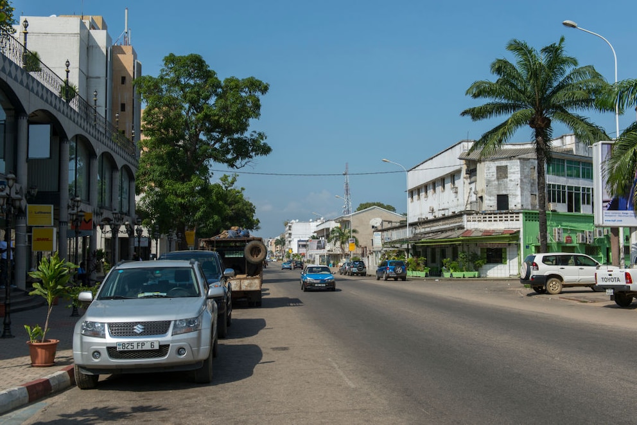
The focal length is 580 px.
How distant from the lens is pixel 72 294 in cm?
1050

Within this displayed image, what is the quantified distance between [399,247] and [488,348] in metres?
48.8

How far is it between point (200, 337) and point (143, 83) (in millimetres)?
33793

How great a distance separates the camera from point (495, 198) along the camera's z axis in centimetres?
4603

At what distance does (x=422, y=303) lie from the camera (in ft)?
73.7

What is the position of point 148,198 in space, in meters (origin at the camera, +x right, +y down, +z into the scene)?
(-11.56, -0.96, 39.25)

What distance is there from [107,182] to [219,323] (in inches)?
1025

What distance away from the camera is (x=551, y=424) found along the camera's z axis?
590cm

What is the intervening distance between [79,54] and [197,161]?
32.3 metres

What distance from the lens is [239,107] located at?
125 feet

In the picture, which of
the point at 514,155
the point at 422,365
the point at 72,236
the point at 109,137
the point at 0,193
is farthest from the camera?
the point at 514,155

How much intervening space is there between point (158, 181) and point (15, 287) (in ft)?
59.6

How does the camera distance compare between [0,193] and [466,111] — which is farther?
[466,111]

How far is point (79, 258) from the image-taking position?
4100 cm

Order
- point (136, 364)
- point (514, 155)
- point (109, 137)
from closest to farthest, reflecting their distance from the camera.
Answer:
point (136, 364) → point (109, 137) → point (514, 155)

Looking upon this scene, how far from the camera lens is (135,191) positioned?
1751 inches

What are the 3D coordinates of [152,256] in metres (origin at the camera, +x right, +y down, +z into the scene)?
(-14.50, 3.81, 50.56)

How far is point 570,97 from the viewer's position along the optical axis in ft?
91.7

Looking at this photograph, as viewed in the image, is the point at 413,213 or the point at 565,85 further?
the point at 413,213

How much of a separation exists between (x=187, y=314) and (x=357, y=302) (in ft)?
51.3

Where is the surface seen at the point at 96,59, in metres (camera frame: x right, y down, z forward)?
(-25.78, -17.76, 67.25)

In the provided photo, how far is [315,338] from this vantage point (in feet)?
41.4

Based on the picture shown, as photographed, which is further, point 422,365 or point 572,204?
point 572,204
